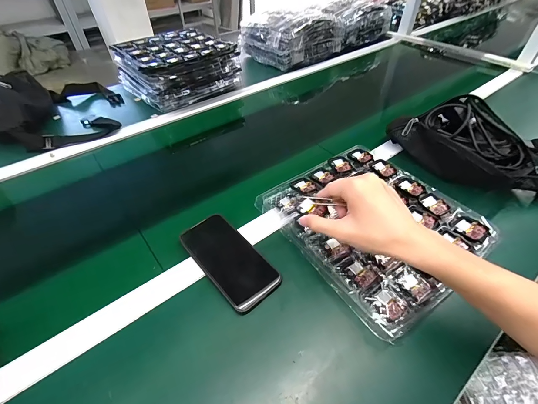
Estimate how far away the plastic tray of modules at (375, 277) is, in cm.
45.7
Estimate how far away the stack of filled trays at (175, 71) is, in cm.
83.3
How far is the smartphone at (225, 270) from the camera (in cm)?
41.2
